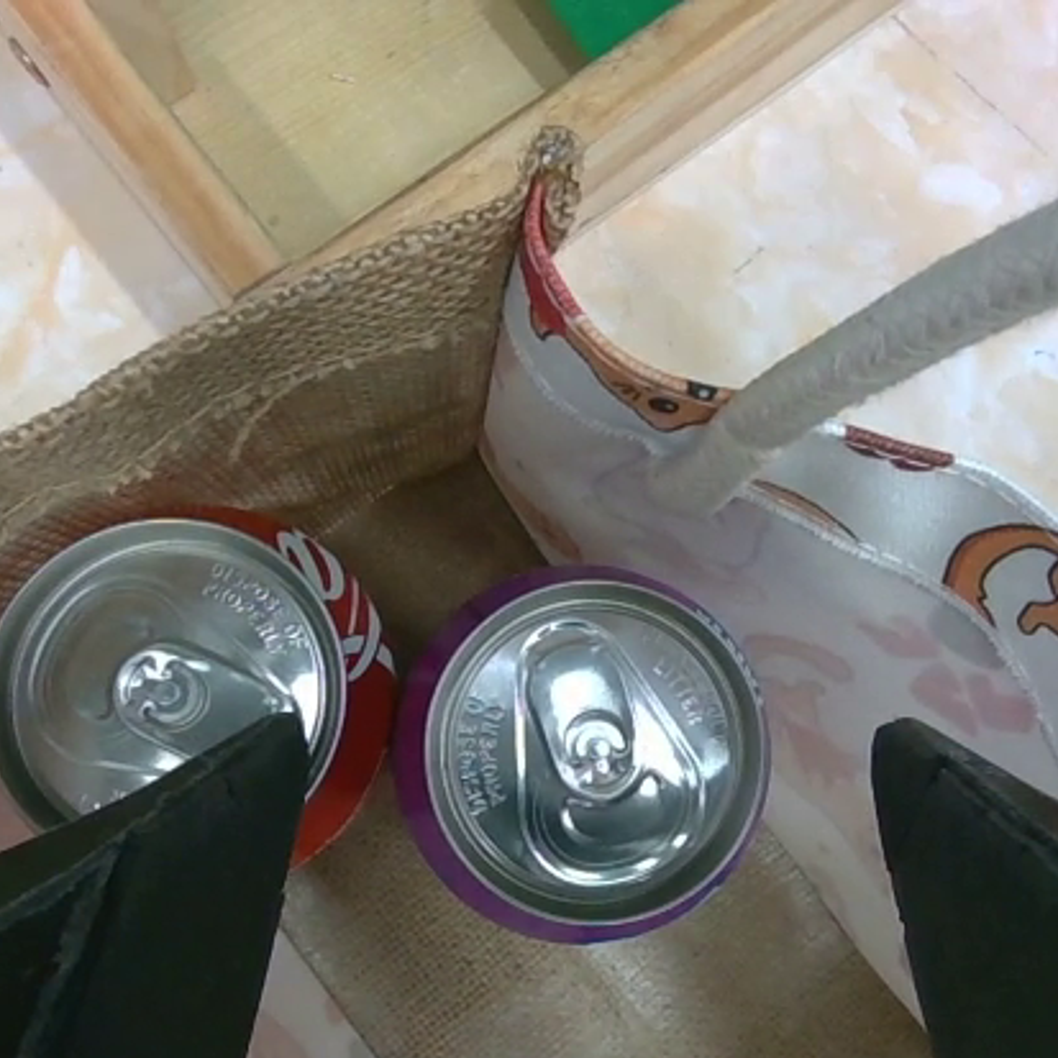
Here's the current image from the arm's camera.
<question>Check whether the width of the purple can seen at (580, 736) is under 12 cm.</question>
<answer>yep</answer>
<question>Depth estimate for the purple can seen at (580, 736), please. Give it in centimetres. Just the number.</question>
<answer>15.9</answer>
